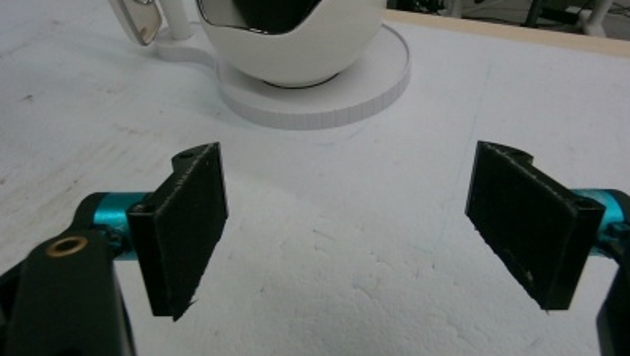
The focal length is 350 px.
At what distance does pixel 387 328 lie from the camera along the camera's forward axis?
15.4cm

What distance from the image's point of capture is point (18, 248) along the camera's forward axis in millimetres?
201

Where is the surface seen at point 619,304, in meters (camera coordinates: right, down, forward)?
(0.058, 0.024, 0.064)

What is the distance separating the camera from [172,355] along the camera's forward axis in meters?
0.154

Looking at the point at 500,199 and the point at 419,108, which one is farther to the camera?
the point at 419,108

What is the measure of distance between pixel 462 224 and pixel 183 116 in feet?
0.714

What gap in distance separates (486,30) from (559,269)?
339mm

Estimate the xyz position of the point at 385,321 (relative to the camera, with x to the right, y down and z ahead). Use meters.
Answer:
(0.032, 0.066, 0.156)

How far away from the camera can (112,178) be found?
0.768 feet

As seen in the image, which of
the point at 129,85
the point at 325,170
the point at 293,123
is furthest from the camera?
the point at 129,85

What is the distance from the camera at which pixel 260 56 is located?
0.733 ft

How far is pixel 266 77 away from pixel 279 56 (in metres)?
0.028

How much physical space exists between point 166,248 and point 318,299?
0.347 ft

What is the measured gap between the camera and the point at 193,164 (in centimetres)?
9.4

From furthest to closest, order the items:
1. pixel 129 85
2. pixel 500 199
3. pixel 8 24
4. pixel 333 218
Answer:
pixel 8 24
pixel 129 85
pixel 333 218
pixel 500 199

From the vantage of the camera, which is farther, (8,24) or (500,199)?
(8,24)

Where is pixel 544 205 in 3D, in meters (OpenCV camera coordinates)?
(0.052, 0.006, 0.077)

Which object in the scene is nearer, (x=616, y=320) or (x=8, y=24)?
(x=616, y=320)

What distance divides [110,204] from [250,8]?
22.8 centimetres

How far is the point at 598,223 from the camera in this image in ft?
0.227

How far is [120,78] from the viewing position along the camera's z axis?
0.325m

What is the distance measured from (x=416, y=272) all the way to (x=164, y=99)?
244 millimetres

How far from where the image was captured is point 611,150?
0.216 meters
